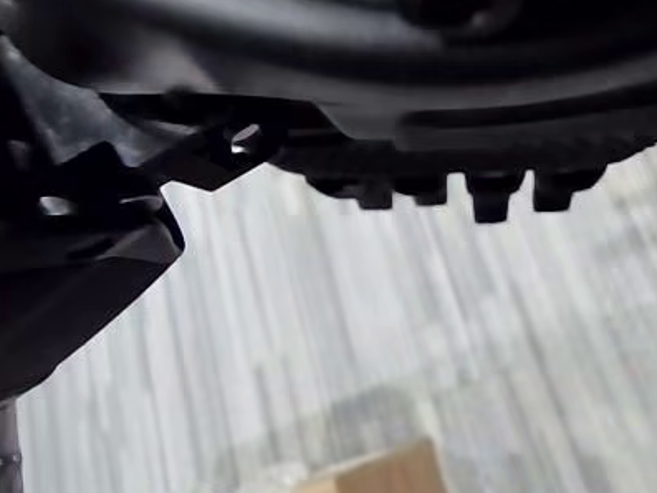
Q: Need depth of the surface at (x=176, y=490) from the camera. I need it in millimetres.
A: About 1190 mm
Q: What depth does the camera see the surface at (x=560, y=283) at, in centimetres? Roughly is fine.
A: About 59 cm
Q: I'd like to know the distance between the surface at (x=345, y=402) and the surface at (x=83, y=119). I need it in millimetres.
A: About 807 mm
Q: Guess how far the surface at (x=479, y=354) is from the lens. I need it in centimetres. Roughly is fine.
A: About 67 cm
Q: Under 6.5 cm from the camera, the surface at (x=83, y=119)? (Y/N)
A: N
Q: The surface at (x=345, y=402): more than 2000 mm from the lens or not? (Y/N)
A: N
